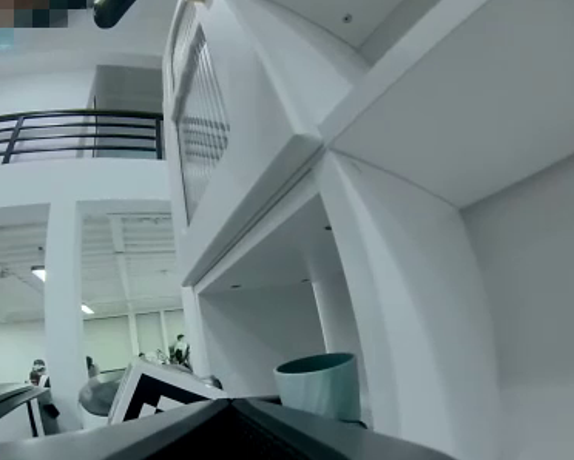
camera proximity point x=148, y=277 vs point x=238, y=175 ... point x=238, y=175
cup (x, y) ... x=323, y=380
